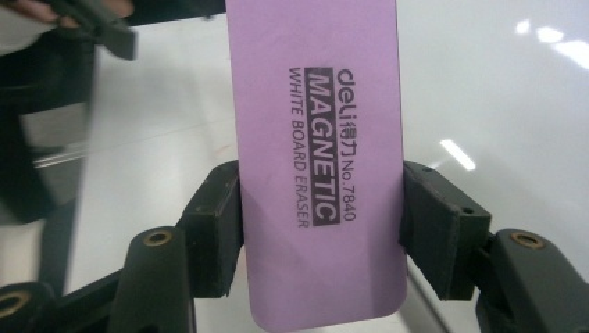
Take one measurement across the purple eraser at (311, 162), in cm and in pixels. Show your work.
Physical span ≈ 4.8 cm
Edge pixels: (241, 166), (402, 158)
Apparent span = √((402 - 241)² + (166 - 158)²) = 161 px
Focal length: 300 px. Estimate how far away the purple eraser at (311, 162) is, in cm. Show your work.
Distance = focal length × physical span / apparent span = 300 × 4.8 / 161 = 8.9 cm
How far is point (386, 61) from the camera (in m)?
0.089
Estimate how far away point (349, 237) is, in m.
0.091
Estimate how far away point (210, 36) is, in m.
0.412
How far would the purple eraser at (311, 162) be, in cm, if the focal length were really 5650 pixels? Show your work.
Distance = focal length × physical span / apparent span = 5650 × 4.8 / 161 = 168.4 cm
